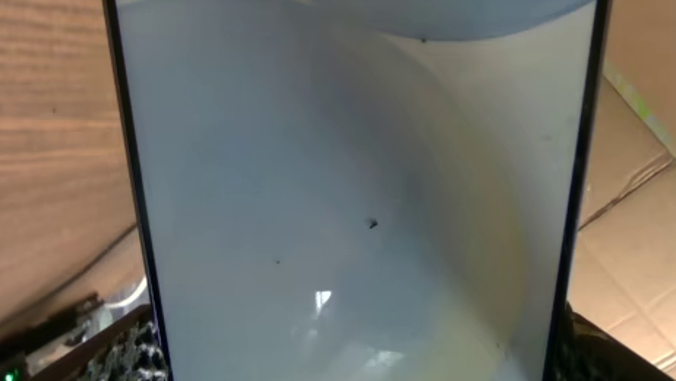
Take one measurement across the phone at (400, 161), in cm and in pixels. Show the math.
True size ≈ 7.1 cm
Endpoints: (129, 161), (584, 161)
Size in pixels = 584 − 129 = 455 px
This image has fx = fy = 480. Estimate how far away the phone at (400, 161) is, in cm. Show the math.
Depth = focal length × true size / size in pixels = 480 × 7.1 / 455 = 7.5 cm
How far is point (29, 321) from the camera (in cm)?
50.2
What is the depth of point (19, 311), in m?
0.444
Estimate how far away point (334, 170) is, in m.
0.075
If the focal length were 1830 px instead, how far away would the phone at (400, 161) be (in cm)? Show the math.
Depth = focal length × true size / size in pixels = 1830 × 7.1 / 455 = 28.6 cm
